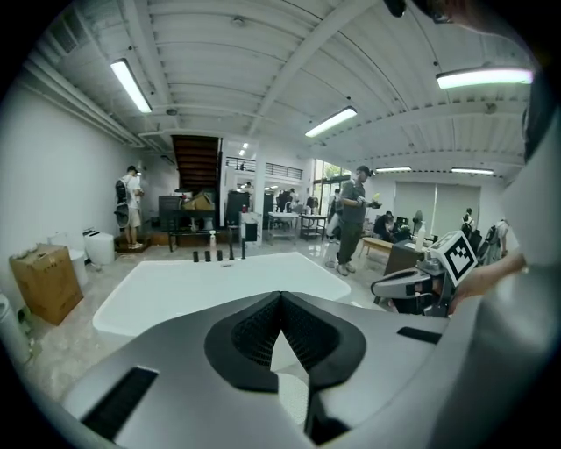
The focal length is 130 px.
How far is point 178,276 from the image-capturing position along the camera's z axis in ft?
2.624

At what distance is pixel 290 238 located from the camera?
4.197 m

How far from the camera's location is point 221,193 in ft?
11.112

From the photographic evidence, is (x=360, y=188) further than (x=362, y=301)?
Yes

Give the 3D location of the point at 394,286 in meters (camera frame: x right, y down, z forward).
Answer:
(0.194, 0.104, 0.171)

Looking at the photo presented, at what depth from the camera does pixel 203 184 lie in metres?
4.472

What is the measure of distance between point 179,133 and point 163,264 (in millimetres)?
3434

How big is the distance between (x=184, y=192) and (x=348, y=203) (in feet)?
13.801

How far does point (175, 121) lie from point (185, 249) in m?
2.892

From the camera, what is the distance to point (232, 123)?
2665mm

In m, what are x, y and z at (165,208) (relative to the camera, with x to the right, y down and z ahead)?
(-2.750, -0.402, 2.648)

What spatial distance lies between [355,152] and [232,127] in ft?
12.390

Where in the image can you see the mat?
[288, 386]

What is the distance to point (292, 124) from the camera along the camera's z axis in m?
2.673

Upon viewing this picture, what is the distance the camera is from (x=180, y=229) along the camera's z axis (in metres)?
2.757

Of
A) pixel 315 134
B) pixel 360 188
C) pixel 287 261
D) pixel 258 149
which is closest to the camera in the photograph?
pixel 287 261

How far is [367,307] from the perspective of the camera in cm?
130.0

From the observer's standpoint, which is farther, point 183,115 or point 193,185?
point 193,185
